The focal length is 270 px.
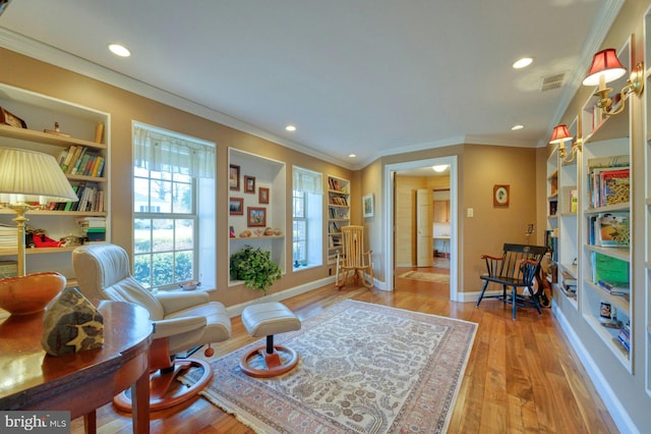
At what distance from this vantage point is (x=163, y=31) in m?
1.78

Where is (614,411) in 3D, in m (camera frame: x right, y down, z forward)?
(1.70, 1.14, 1.58)

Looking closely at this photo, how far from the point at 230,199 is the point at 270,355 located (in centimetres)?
214

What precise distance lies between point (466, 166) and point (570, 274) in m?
1.79

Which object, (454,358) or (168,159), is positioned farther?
(168,159)

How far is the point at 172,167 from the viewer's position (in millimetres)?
2781

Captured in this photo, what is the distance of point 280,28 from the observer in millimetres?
1752

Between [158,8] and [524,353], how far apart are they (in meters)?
3.75

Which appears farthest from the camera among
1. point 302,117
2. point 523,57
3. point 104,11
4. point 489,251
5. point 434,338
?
point 489,251

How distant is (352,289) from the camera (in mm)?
4625

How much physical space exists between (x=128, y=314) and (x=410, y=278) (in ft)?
17.1

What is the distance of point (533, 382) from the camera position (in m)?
1.94

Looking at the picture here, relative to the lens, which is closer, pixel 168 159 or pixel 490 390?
pixel 490 390

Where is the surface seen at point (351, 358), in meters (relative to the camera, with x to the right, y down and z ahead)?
(0.22, 1.18, 2.26)

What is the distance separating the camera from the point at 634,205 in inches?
54.6

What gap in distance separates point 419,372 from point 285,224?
2662 mm

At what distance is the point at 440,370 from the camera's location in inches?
82.0

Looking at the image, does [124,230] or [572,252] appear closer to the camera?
[124,230]

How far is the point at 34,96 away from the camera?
193 centimetres

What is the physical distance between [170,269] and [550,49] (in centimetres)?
394

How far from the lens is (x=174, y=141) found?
2.79 meters

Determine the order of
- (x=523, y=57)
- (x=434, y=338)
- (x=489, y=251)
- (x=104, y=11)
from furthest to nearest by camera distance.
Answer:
(x=489, y=251), (x=434, y=338), (x=523, y=57), (x=104, y=11)

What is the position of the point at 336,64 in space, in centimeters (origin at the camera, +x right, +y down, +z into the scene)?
(8, -120, 214)
